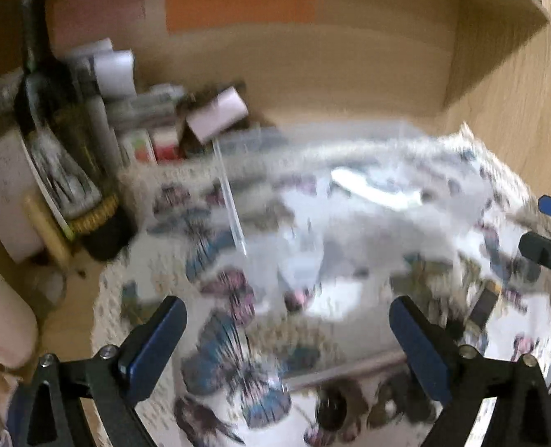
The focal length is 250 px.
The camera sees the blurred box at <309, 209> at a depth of 27.7 cm.
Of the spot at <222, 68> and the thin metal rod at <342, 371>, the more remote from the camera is the spot at <222, 68>.
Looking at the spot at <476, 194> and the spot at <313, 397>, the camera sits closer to the spot at <313, 397>.
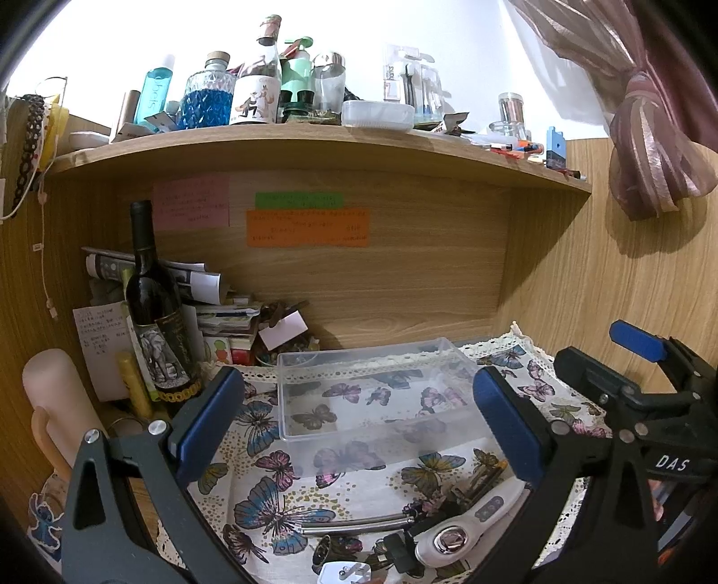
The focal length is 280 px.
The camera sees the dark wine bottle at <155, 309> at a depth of 24.4 cm.
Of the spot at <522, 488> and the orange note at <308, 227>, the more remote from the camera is the orange note at <308, 227>.
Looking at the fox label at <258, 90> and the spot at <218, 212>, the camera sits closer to the fox label at <258, 90>.
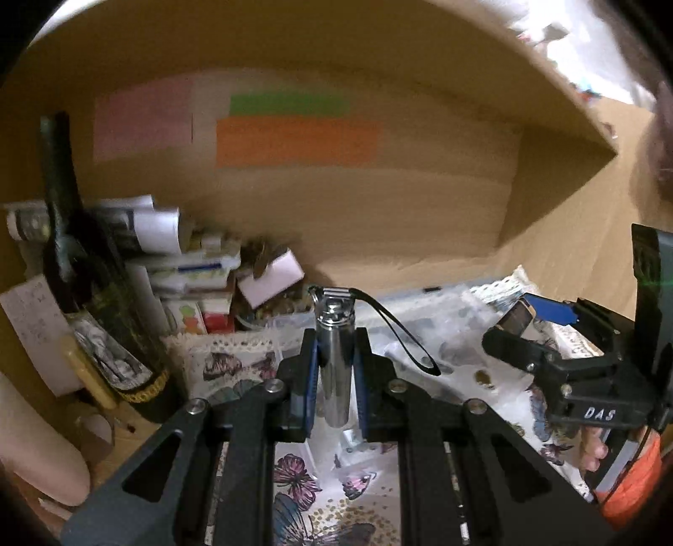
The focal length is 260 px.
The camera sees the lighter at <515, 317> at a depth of 15.7 cm.
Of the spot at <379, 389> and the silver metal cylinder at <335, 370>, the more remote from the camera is the silver metal cylinder at <335, 370>.
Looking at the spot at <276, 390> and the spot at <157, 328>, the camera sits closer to the spot at <276, 390>.
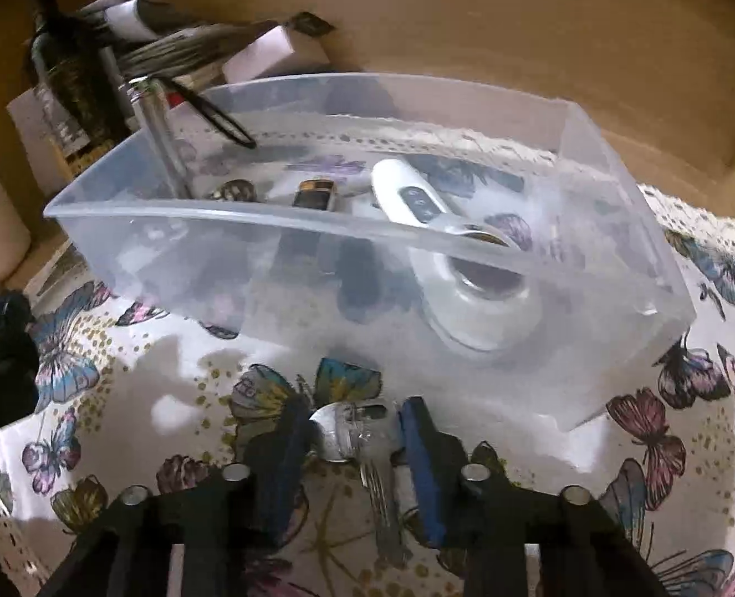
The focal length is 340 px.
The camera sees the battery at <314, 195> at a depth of 19.3 cm.
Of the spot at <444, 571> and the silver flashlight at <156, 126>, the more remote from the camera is the silver flashlight at <156, 126>.
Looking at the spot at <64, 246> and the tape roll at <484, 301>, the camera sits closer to the tape roll at <484, 301>.
